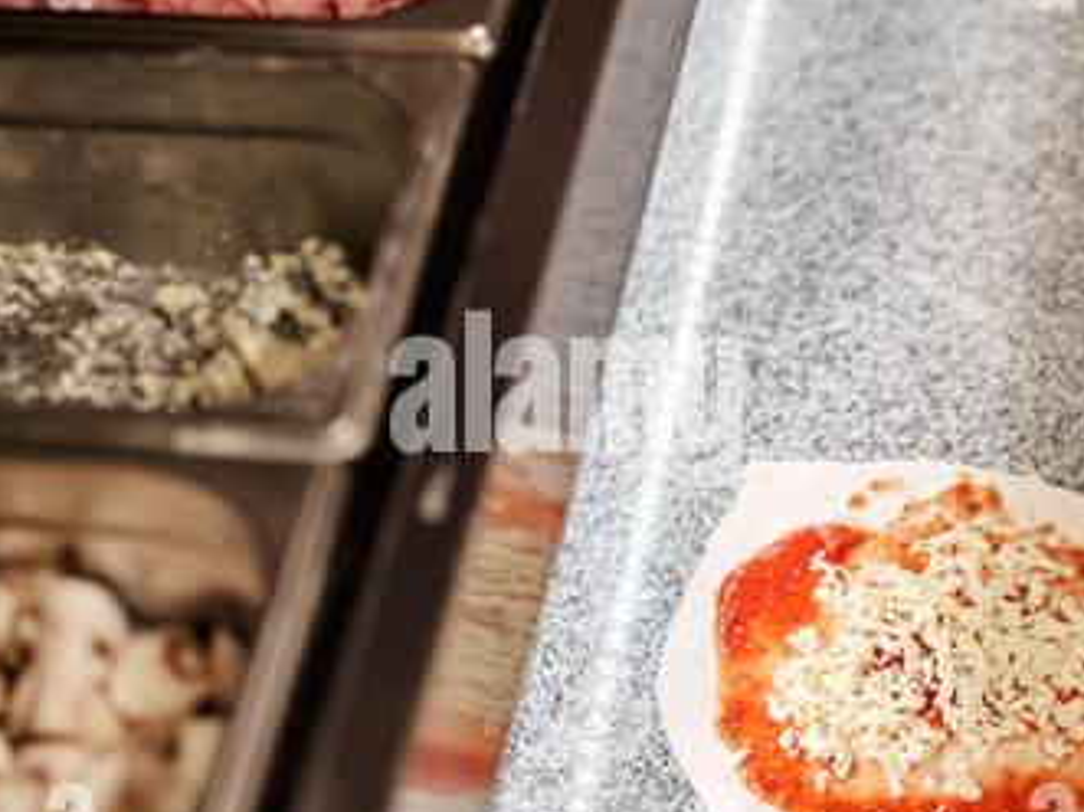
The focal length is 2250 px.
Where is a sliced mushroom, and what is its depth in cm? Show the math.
Pixel: (73, 663)
Endpoints: (63, 738), (83, 581)
Size in the image = √((83 − 63)² + (738 − 581)²) = 158 px
True size ≈ 5.9 cm
Distance from the camera = focal length × true size ÷ size in the image = 2250 × 5.9 ÷ 158 = 84.0 cm
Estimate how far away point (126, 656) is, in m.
0.834
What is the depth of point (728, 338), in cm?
114.9
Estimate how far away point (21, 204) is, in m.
0.991
